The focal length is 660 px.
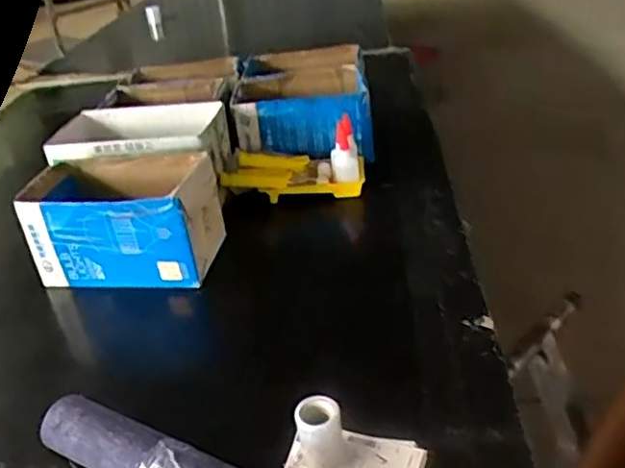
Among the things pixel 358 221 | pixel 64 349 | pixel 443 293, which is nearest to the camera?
pixel 443 293

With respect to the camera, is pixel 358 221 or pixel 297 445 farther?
pixel 358 221

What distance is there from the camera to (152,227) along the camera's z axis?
101.5 cm

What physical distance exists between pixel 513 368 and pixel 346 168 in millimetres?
497

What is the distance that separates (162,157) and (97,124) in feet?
0.97

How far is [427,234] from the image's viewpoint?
3.800ft

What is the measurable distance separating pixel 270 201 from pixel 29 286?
46.3 cm

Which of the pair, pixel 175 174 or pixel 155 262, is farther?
pixel 175 174

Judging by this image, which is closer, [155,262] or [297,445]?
[297,445]

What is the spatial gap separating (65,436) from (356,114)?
34.77 inches

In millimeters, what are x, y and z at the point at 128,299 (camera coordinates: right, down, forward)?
(-303, 108, 1089)

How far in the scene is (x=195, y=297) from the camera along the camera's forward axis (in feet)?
3.38

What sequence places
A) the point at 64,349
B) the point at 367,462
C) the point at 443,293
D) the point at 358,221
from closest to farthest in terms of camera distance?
the point at 367,462, the point at 443,293, the point at 64,349, the point at 358,221

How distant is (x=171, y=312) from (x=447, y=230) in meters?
0.48

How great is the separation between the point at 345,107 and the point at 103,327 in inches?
25.43

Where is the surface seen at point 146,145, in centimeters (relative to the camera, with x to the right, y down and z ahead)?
(-30.1, -16.0, 120.2)

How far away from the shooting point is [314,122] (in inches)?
54.49

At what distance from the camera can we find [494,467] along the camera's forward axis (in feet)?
2.30

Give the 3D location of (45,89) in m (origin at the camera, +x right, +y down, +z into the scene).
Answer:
(-0.905, -0.489, 2.247)

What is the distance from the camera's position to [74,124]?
136.2 cm

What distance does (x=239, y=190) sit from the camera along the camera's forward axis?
1.29 m

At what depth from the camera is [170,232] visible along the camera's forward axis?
101.7cm

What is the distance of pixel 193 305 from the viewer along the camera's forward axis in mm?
1032
